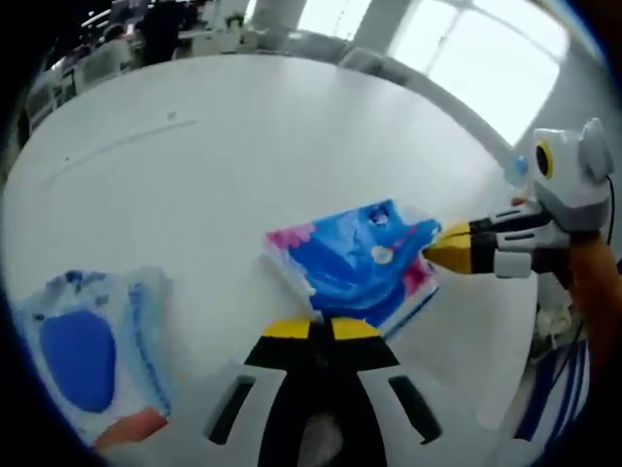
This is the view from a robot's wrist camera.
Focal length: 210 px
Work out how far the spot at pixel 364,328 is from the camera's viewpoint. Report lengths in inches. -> 3.6 inches
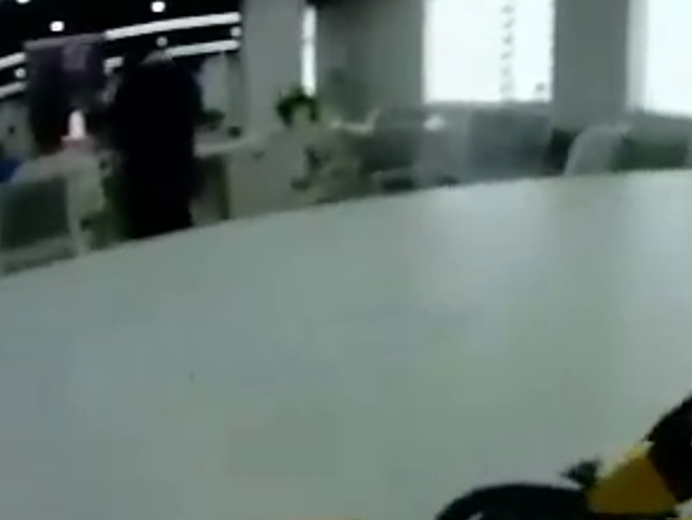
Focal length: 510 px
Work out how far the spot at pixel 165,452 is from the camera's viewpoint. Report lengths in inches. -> 12.3 inches
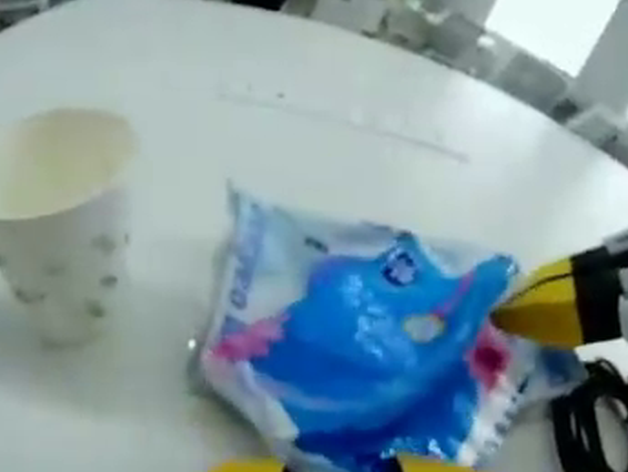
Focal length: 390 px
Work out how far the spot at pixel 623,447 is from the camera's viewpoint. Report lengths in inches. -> 6.9 inches
